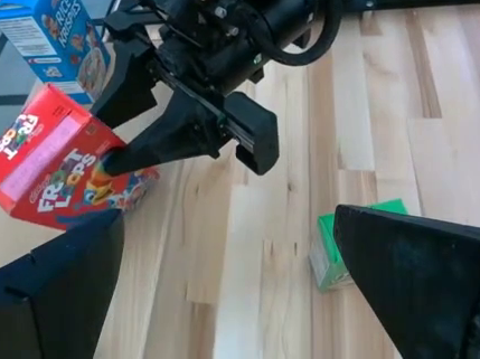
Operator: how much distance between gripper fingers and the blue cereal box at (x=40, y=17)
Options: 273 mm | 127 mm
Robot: 273 mm
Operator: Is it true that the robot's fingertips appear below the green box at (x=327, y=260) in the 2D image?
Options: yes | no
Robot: no
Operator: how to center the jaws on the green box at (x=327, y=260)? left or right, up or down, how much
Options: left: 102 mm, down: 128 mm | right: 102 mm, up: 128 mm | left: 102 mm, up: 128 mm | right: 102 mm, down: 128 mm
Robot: right: 102 mm, down: 128 mm
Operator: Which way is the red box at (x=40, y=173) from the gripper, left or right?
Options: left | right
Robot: left
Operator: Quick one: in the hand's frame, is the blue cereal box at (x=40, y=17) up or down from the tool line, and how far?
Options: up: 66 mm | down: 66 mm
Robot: up: 66 mm
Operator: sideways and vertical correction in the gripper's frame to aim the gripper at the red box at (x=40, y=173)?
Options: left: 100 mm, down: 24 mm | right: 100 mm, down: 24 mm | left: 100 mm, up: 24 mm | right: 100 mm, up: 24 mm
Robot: left: 100 mm, down: 24 mm
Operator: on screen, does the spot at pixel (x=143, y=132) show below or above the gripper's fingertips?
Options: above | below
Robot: above
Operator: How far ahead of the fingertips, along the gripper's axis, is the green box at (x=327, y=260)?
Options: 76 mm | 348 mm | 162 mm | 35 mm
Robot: 162 mm
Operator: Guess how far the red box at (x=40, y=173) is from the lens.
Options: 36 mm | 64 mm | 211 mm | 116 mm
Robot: 211 mm
